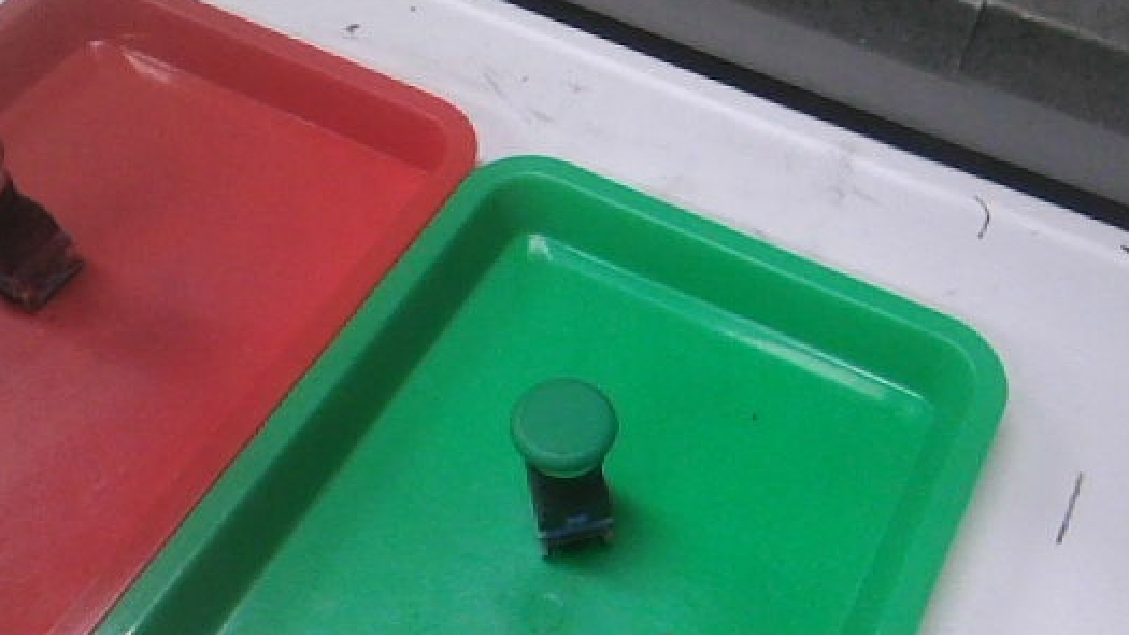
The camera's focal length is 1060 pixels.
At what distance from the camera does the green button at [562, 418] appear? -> Around 14.6in.
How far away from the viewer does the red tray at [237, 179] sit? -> It's 20.4in away.
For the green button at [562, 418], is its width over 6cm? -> Nope.
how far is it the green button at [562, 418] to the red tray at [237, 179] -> ~10.0in
